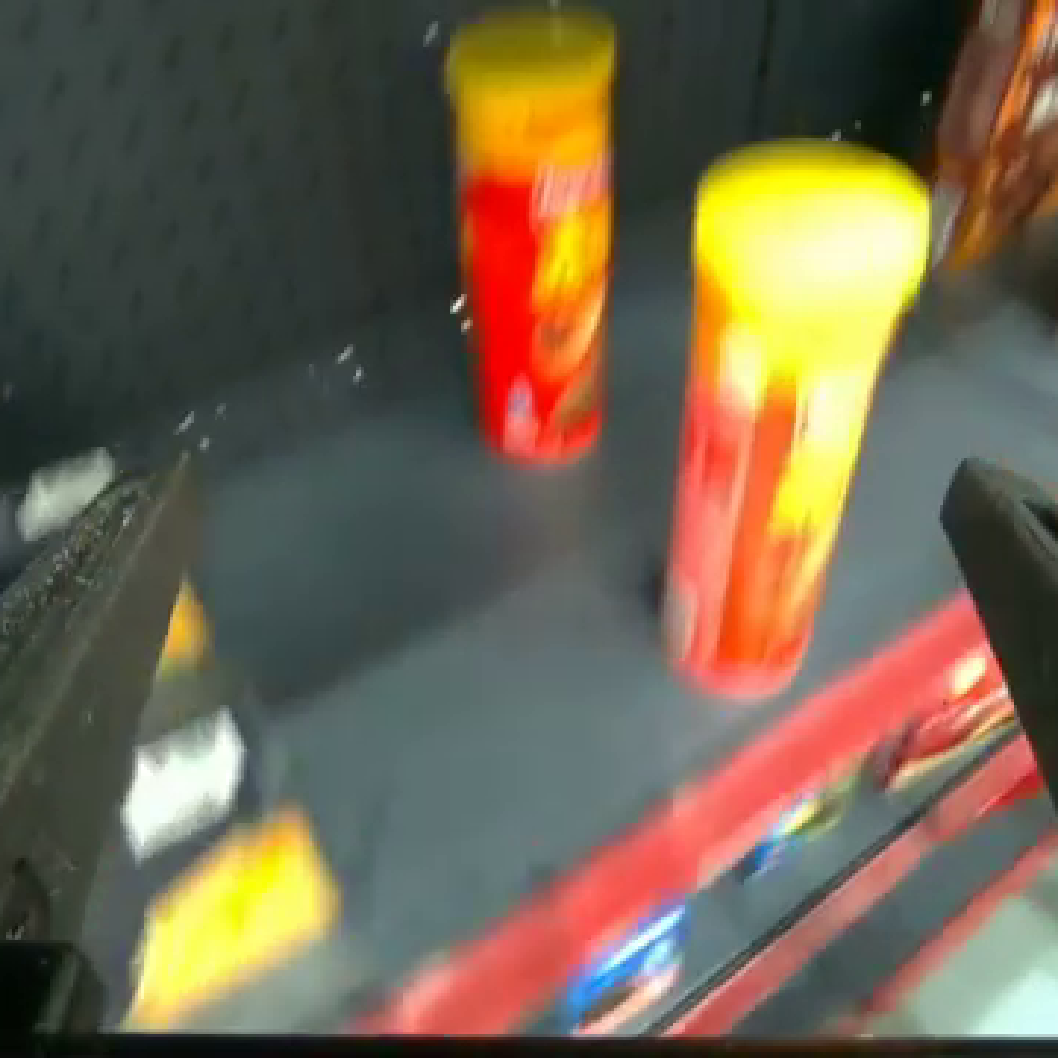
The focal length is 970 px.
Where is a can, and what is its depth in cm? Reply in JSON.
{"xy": [533, 57], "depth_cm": 38.7}
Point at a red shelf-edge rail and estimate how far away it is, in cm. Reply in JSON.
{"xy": [480, 988], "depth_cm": 35.5}
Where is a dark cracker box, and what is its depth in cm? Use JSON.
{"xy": [1047, 45], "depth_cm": 52.6}
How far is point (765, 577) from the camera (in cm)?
35.9
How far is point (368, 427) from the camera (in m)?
0.544
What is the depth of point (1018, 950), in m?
1.252
